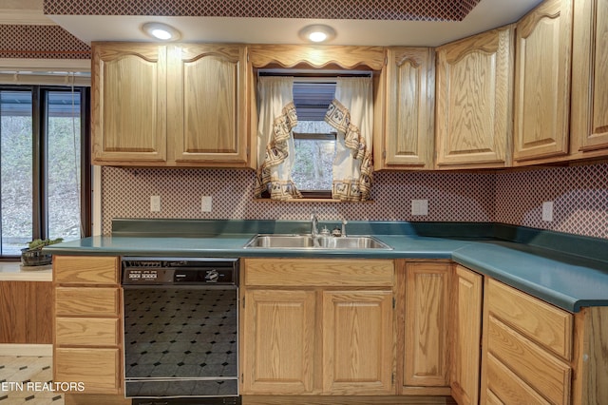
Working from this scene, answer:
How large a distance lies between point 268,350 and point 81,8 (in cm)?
203

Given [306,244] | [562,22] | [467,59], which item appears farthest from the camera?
[306,244]

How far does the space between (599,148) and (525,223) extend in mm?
885

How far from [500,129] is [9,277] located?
321 centimetres

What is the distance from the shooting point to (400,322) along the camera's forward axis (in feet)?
5.60

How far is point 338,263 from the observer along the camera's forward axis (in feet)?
5.54

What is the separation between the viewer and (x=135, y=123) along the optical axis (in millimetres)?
1972

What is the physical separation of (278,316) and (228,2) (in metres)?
1.66

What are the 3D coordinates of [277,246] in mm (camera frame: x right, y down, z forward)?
(-176, 298, 2232)

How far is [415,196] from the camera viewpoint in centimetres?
231

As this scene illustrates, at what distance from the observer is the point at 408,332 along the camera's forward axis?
1708 millimetres

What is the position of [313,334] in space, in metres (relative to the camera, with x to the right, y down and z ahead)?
(0.05, 0.67, 1.70)

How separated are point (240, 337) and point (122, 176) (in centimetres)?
141

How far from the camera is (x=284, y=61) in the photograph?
2.01 meters

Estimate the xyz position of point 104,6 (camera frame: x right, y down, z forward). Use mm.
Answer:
(-1048, -1028, 1732)

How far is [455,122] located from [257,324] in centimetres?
157

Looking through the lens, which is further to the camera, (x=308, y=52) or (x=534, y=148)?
(x=308, y=52)

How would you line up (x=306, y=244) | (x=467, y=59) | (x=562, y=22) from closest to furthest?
(x=562, y=22)
(x=467, y=59)
(x=306, y=244)

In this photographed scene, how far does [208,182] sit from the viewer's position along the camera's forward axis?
230cm

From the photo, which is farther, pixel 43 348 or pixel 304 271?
pixel 43 348

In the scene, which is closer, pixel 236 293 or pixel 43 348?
pixel 236 293

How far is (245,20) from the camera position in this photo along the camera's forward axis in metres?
1.76

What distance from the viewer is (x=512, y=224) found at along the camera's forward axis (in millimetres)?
2133
